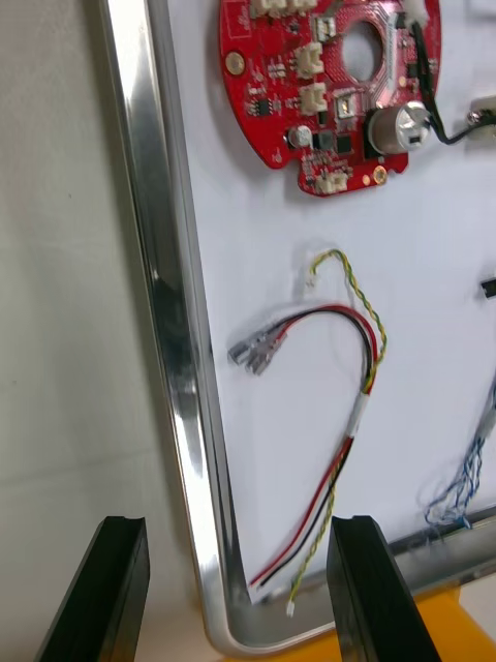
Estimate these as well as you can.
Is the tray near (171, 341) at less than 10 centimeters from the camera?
No.
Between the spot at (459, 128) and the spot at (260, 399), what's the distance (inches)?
5.8 inches.
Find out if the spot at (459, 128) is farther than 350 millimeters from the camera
No.
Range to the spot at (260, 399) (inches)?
7.5 inches.
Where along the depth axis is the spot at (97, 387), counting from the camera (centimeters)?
16.6 centimeters.
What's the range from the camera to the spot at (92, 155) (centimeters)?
13.7 centimeters.
